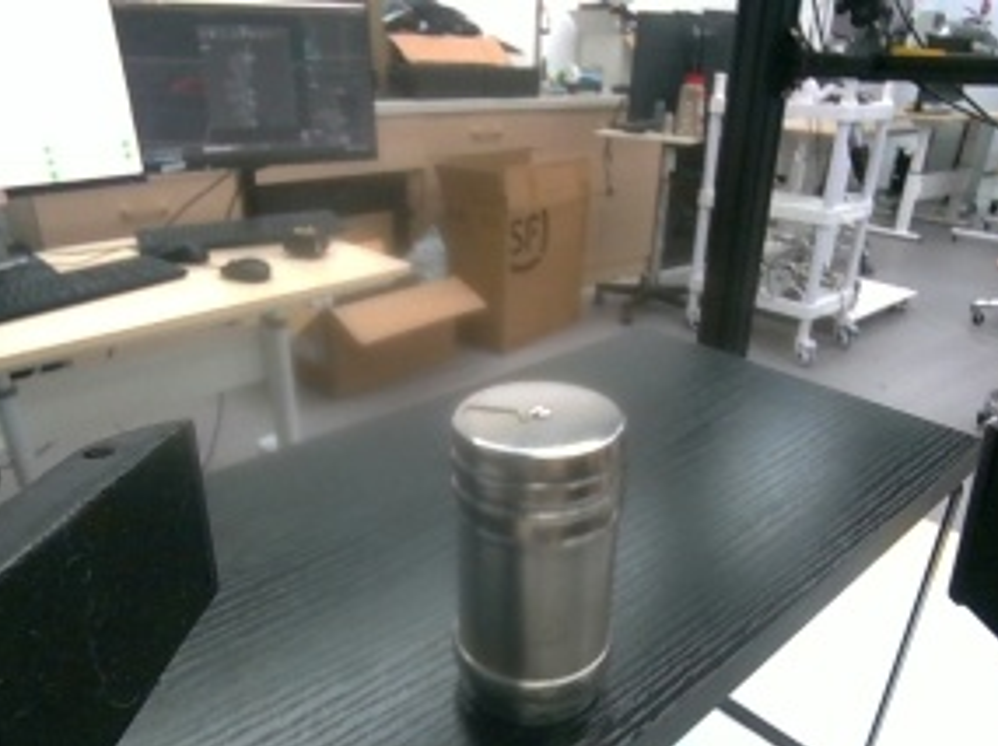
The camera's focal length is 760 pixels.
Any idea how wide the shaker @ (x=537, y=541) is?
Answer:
3.7 centimeters.
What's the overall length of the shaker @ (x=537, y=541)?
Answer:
8.7 centimeters.
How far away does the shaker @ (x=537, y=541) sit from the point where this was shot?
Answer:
16.8 centimeters.
